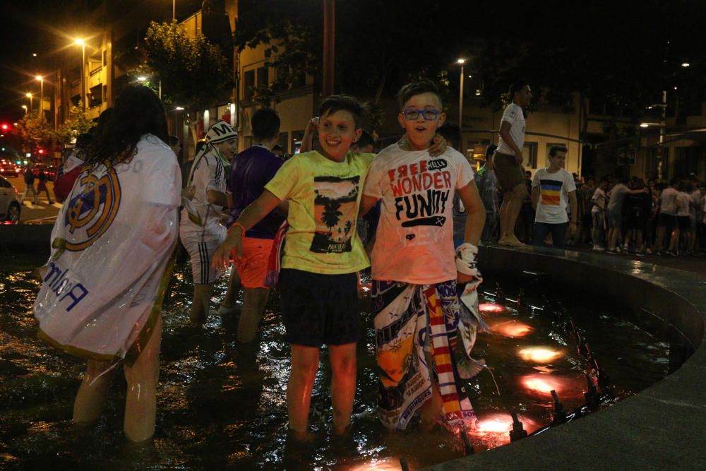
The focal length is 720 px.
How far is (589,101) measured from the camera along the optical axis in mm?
43469

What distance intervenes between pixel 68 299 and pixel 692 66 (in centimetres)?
3378

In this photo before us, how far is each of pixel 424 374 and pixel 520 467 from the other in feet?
4.58

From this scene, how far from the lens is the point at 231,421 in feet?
13.8

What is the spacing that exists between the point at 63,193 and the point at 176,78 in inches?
1643

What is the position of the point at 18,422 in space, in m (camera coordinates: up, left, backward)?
(-1.05, 1.87, -4.06)

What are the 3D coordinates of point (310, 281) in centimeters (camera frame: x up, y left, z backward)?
(-23, 21, -364)

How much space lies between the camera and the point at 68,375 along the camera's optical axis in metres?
5.18

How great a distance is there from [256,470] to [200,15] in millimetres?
47782

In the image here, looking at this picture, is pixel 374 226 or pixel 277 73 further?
pixel 277 73

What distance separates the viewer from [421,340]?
3.91m

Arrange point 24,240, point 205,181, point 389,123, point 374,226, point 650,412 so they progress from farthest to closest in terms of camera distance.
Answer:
point 389,123 > point 24,240 > point 205,181 > point 374,226 > point 650,412

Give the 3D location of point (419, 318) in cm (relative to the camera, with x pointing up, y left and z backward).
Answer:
(-45, -36, -390)

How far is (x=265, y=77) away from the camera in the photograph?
137 ft

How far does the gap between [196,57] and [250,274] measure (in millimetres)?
39731

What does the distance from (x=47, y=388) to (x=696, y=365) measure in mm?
3994

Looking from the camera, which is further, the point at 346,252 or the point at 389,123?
the point at 389,123

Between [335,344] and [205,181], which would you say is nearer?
[335,344]

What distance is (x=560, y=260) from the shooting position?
339 inches

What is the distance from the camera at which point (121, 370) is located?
5434 millimetres

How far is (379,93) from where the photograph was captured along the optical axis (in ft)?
101

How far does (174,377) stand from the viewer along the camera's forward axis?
5133 mm

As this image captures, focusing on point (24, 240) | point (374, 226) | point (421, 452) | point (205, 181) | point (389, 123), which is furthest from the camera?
point (389, 123)
